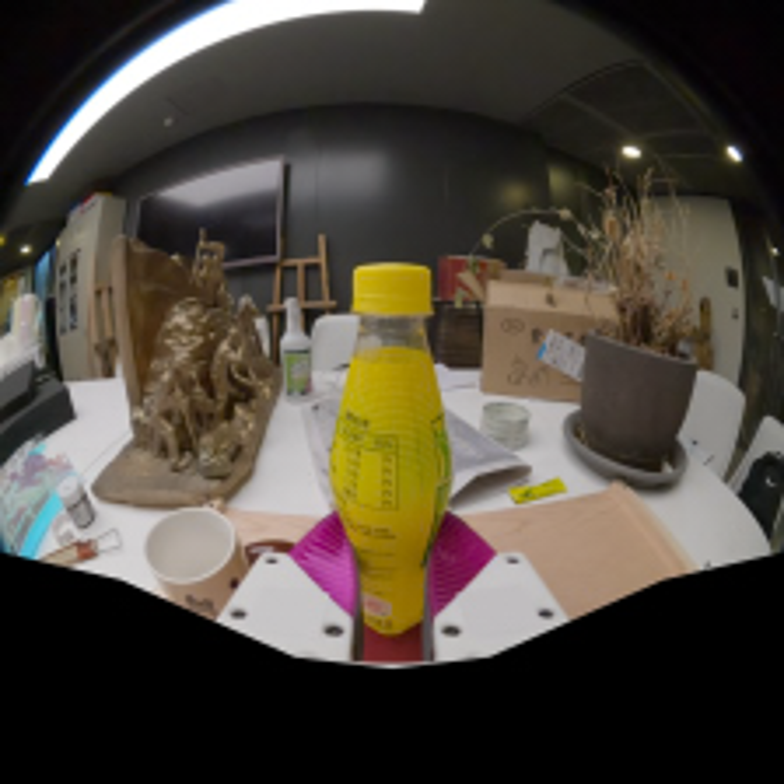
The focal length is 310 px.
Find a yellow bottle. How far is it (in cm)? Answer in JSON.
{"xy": [390, 463], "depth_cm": 9.8}
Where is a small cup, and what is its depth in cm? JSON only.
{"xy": [197, 558], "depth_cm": 19.6}
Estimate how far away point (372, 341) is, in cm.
9.8
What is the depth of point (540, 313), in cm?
62.1
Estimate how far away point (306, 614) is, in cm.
6.8
